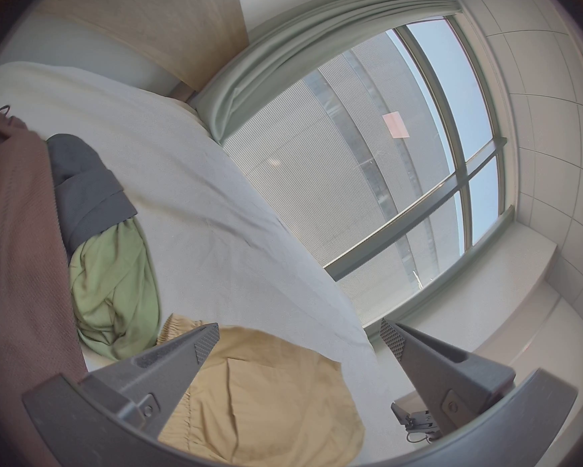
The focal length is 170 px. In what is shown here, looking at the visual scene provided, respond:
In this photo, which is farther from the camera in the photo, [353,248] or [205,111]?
[353,248]

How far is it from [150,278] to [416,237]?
1.805m

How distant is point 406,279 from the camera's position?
5.216ft

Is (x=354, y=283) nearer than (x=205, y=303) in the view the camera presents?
No

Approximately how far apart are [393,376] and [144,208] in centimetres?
225.8

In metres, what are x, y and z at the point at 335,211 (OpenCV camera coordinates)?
(0.335, -0.167, 1.285)

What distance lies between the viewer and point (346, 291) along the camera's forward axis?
1553 mm

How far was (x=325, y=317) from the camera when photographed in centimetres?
63.8

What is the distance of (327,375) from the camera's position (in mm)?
348

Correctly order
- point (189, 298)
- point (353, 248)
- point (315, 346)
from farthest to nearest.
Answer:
point (353, 248) → point (315, 346) → point (189, 298)

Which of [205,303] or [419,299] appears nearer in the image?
[205,303]

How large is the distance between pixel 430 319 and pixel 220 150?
7.912 ft

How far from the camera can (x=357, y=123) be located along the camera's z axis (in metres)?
1.027

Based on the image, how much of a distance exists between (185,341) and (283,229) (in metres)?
0.914

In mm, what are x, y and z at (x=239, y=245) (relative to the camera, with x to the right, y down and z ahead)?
(-131, 30, 430)

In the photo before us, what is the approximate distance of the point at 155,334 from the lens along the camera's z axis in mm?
130

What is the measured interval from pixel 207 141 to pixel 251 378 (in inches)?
34.01

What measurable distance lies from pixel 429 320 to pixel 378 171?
168.0 centimetres

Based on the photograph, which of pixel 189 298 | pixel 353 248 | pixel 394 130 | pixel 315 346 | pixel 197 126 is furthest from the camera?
pixel 353 248

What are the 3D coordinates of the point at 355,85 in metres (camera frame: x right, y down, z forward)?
(0.425, -1.006, 0.908)

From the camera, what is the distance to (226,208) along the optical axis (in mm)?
482

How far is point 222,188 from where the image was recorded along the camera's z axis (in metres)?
0.540

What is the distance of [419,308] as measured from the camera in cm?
155.8
